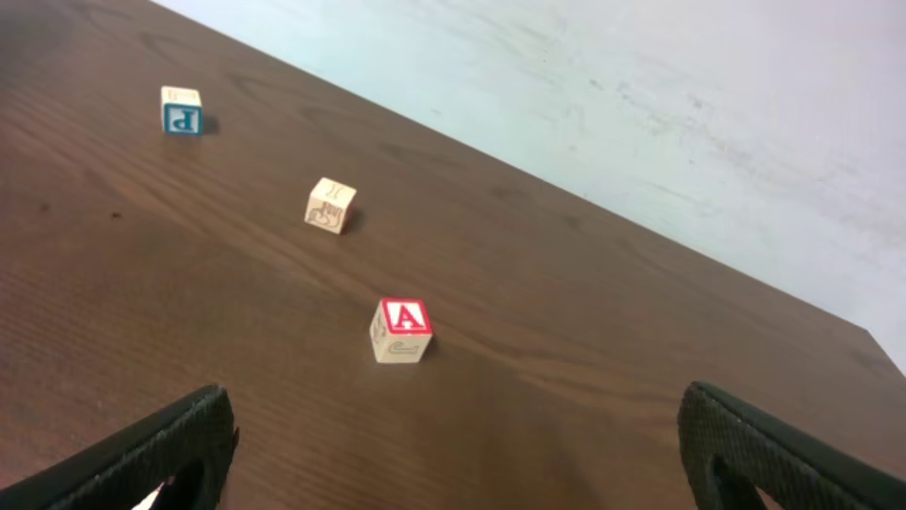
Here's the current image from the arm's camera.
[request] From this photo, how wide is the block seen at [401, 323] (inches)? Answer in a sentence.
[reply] The block seen at [401, 323] has a width of 1.7 in.
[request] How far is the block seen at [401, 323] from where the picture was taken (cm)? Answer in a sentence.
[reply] The range from the camera to the block seen at [401, 323] is 28.9 cm.
